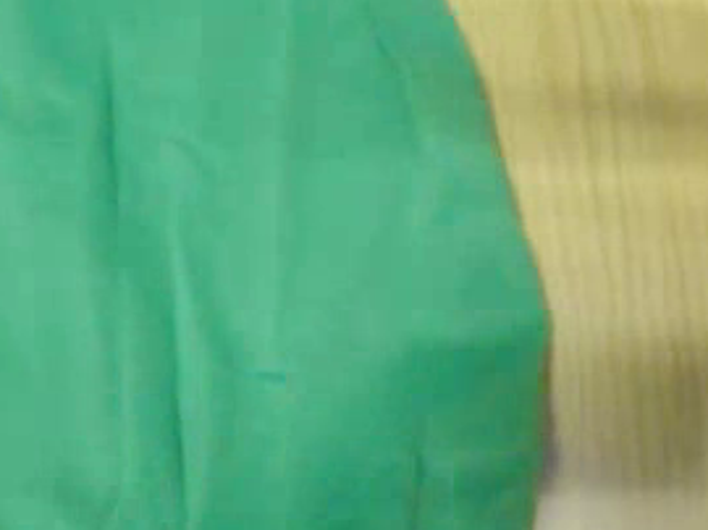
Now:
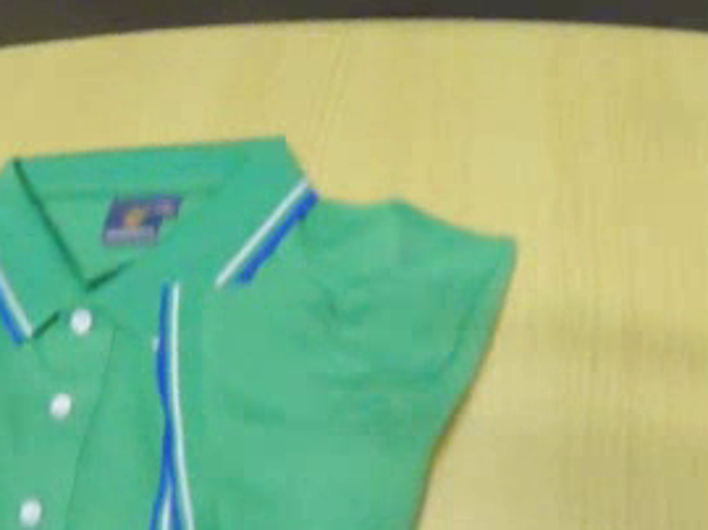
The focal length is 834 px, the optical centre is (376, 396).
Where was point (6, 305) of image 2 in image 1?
out of view
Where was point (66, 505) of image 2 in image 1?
out of view
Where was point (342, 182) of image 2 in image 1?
out of view
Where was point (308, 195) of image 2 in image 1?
out of view
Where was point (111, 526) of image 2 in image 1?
out of view
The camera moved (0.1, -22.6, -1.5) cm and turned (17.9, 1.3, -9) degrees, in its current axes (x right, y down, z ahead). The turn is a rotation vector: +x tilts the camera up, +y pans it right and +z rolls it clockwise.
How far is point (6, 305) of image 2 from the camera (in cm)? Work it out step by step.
Match in image 1: out of view, so can't triangulate
Estimated depth ≈ 35.6 cm
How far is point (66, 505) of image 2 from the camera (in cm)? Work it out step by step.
Match in image 1: out of view, so can't triangulate
Estimated depth ≈ 31.2 cm
